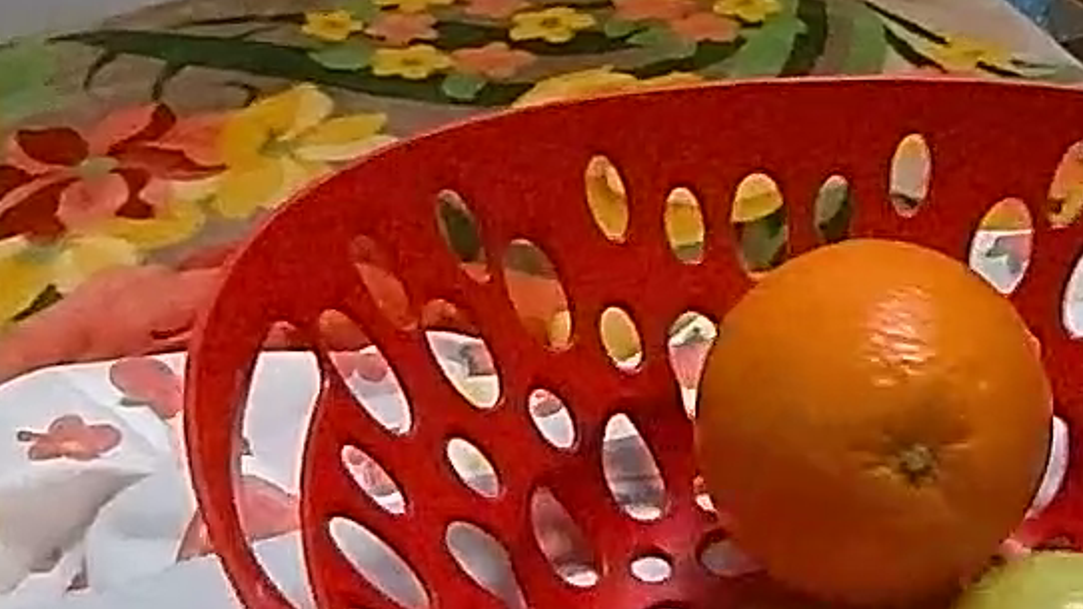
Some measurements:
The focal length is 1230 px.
Does the small orange fruit at x=874, y=394 have to shift right or left so it's in the horizontal middle of the photo?
left

In terms of width, is the small orange fruit at x=874, y=394 smaller than 3 cm?
No.

